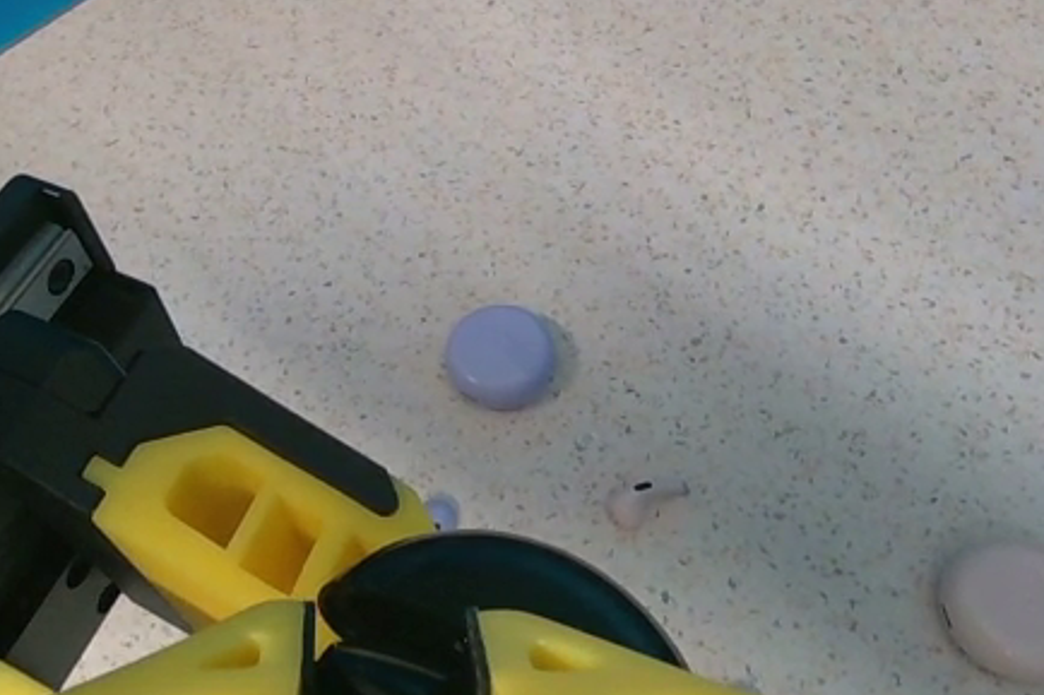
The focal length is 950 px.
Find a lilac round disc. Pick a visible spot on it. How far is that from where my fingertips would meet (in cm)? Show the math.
Where the fingertips would meet: at (397, 657), depth ~ 9.3 cm
Lilac round disc: at (501, 352), depth ~ 42.0 cm
Ahead = object depth - fingertip depth = 42.0 - 9.3 = 32.7 cm
Right of the fingertips ~ 5.1 cm
Down from the fingertips ~ -1.5 cm
Straight-line distance = sqrt(ahead**2 + right**2 + down**2) = sqrt(32.7**2 + 5.1**2 + (-1.5)**2) = 33.1 cm
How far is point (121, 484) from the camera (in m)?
0.117
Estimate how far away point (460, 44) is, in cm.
55.7
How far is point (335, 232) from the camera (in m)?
0.496
